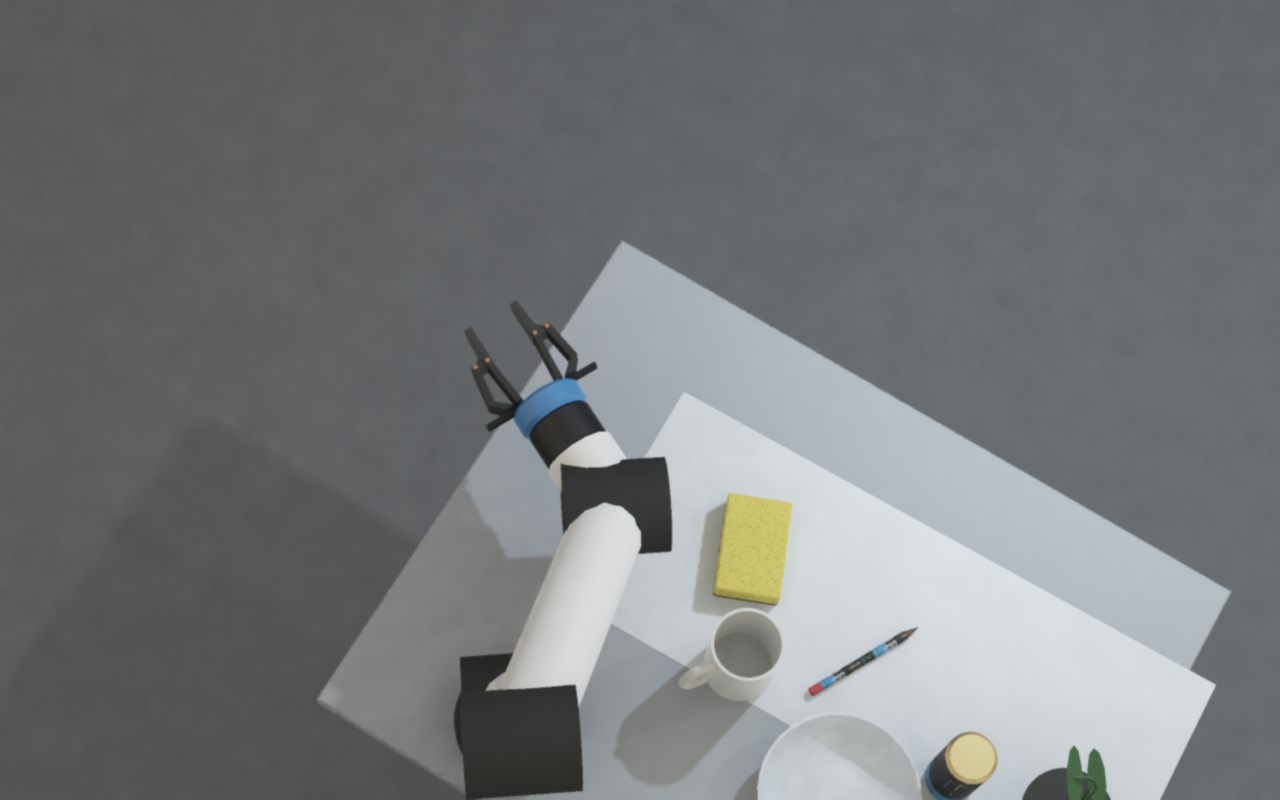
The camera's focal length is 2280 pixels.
**What's the length of the vector from the pencil near column 860, row 662 to the mug near column 740, row 656? [cm] A rough figure will do. Don't use digits.**
thirteen centimetres

**How far is the point at column 471, row 285 from where the picture was taken? [cm] A rough figure will do. Don't use digits.**
three hundred twenty-eight centimetres

**Camera distance of the mug near column 740, row 656? [cm] A rough figure will do. Don't use digits.**
two hundred forty-four centimetres

